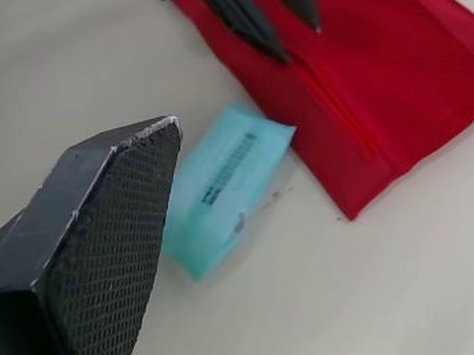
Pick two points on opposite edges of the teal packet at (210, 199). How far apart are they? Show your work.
Actual size ≈ 9.3 cm
Opposite edges: (178, 262), (256, 115)
Size in pixels = √((256 − 178)² + (262 − 115)²) = 166 px
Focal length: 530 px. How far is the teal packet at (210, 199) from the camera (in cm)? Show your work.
Distance from the camera = focal length × actual size / size in pixels = 530 × 9.3 / 166 = 29.7 cm
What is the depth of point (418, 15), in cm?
38.6
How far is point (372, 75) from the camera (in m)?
0.348
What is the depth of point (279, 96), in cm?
33.9
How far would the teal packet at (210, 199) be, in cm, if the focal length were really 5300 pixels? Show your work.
Distance from the camera = focal length × actual size / size in pixels = 5300 × 9.3 / 166 = 296.9 cm
